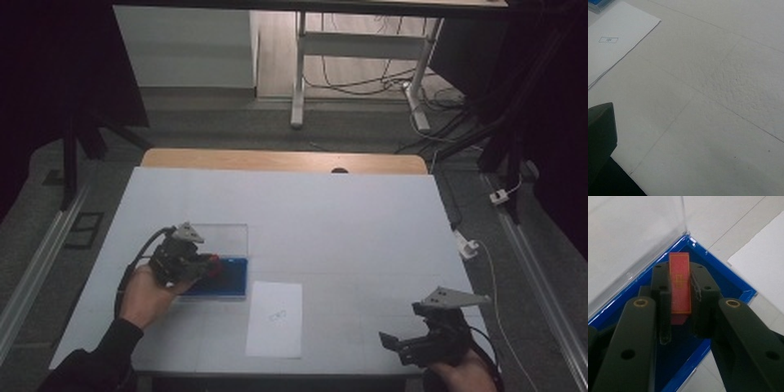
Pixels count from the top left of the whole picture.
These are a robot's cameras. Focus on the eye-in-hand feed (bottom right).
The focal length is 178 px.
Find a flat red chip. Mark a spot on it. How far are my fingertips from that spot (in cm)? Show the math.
Where the fingertips would meet: at (672, 286), depth ≈ 10.8 cm
Flat red chip: at (679, 289), depth ≈ 10.4 cm
Forward = object depth - fingertip depth = 10.4 - 10.8 = -0.4 cm
Right of the fingertips ≈ 0.4 cm
Down from the fingertips ≈ 0.2 cm
Distance = √(forward² + right² + down²) = √((-0.4)² + 0.4² + 0.2²) = 0.6 cm
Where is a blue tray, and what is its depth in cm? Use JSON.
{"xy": [732, 283], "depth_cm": 15.4}
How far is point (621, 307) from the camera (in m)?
0.143
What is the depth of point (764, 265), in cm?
17.8
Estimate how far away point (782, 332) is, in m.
0.158
